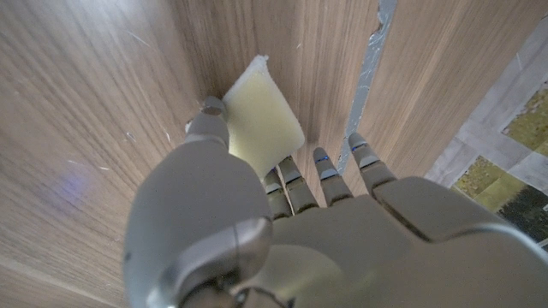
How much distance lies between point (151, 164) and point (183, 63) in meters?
0.08

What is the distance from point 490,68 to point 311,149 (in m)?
0.21

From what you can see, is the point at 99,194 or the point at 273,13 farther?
the point at 99,194

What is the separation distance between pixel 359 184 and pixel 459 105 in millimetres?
145

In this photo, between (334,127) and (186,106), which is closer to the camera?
(186,106)

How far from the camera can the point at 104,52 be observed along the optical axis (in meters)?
0.10

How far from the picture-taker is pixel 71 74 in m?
0.10

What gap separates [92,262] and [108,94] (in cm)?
17.0

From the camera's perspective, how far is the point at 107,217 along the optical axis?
0.16 metres

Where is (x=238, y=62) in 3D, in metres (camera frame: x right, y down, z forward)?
(-0.020, -0.057, 0.121)

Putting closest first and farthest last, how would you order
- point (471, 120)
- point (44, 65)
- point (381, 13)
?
1. point (44, 65)
2. point (381, 13)
3. point (471, 120)

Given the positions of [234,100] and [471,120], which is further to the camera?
[471,120]

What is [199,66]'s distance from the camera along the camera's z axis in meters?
0.12

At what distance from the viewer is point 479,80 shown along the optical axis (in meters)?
0.21

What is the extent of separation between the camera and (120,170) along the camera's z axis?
14.0 cm

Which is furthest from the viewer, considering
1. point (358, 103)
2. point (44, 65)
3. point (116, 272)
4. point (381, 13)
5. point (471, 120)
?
point (471, 120)

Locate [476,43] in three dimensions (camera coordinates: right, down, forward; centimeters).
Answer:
(19.3, -9.9, 17.8)

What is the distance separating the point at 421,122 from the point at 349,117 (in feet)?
0.36

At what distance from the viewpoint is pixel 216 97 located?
0.407 ft

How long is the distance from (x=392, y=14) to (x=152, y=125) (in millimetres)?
183

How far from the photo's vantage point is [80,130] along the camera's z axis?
0.383 feet

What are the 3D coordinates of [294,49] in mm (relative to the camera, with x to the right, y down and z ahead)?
(17, -68, 129)

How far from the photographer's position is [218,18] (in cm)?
10.6
